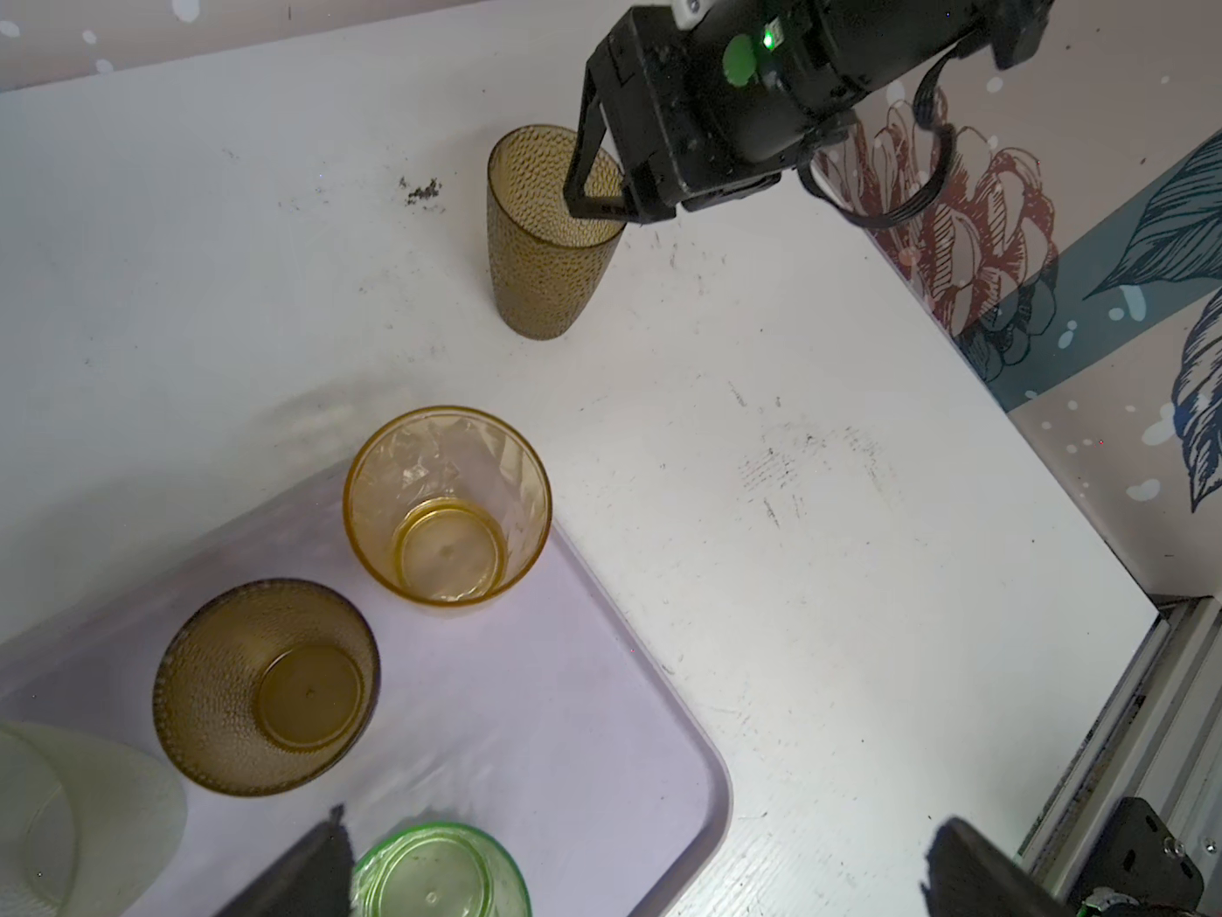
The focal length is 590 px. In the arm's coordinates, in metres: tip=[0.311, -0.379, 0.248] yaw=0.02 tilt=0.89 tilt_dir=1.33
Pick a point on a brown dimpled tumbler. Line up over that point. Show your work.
Brown dimpled tumbler: pixel (551, 253)
Spot straight below the gripper: (492, 796)
Error right in the image ≈ 0.000 m
Error up in the image ≈ 0.242 m
Image right, in the arm's axes = (cos(yaw), sin(yaw)) = (cos(0.02), sin(0.02)) = (1.000, 0.020)
Image up, in the arm's axes = (-sin(yaw), cos(yaw)) = (-0.020, 1.000)
Move = error right × image right + error up × image up = 0.000 × (1.000, 0.020) + 0.242 × (-0.020, 1.000) = (-0.005, 0.242) m
Target = tip + move = (0.311, -0.379) + (-0.005, 0.242) = (0.306, -0.137) m
Length of the move = √((-0.005)² + 0.242²) = 0.242 m
Lined up to begin with (within 0.02 m)? 0.242 ≥ 0.02, so no
